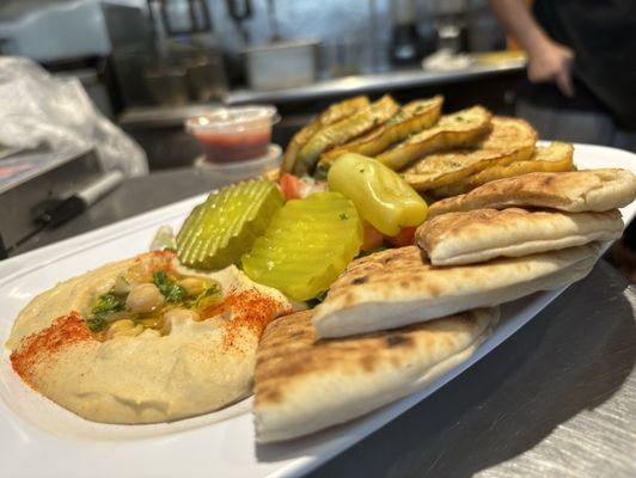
Operator: Distance of the fried eggplant slice at 533,164 from camera < 70 centimetres? Return a boolean.
Robot: true
Operator: distance from camera to the surface at 303,405 (cm)? Number only.
Robot: 23.3
Operator: Find the distance between the hummus swirl and the camera. Answer in cm. Number only.
Robot: 28.0
Operator: What's the camera's distance to the pita bread wedge at 436,287 (cm)? Number only.
Robot: 25.0
Operator: Can you estimate how far the hummus swirl at 146,355 is from the fried eggplant slice at 533,164 (cm)? Number only.
Robot: 17.1
Operator: From this vantage point, how far off is the green pickle at 306,245 (cm)? Number only.
Robot: 32.2
Operator: What's the 3D distance the pita bread wedge at 436,287 to the green pickle at 306,245 (cm)? Number only.
Robot: 8.4
